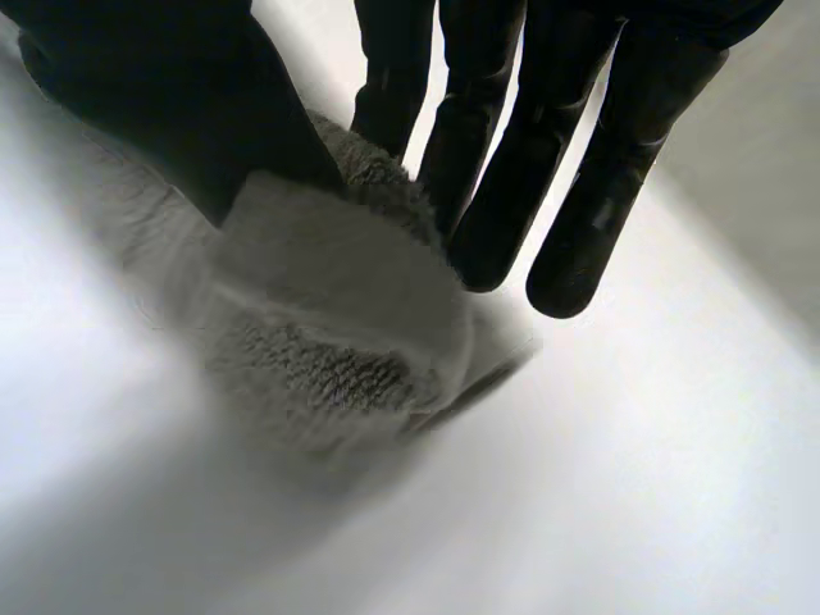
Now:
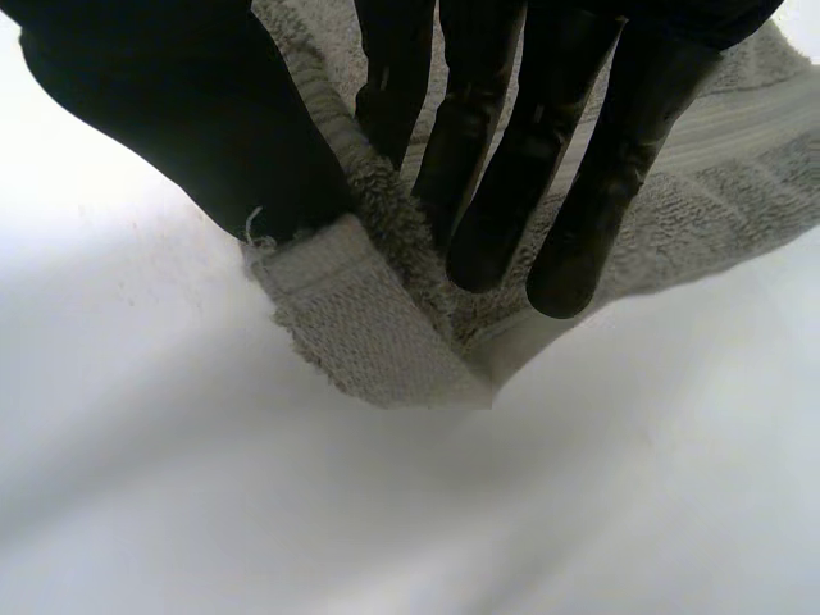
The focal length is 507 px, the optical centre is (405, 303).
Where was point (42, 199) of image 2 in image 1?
out of view
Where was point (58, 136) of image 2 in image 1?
out of view
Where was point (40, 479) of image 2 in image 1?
out of view
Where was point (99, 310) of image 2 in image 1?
out of view
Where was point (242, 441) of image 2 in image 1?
out of view
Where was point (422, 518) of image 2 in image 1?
out of view
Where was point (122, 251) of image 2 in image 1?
out of view
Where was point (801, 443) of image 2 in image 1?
out of view
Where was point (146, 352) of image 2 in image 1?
out of view
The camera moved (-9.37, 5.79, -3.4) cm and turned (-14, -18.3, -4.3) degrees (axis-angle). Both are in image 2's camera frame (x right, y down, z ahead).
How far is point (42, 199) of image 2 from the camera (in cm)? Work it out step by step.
Match in image 1: out of view, so can't triangulate
Depth by eye ≈ 19.9 cm
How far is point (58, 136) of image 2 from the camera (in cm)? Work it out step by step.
Match in image 1: out of view, so can't triangulate
Depth by eye ≈ 20.3 cm
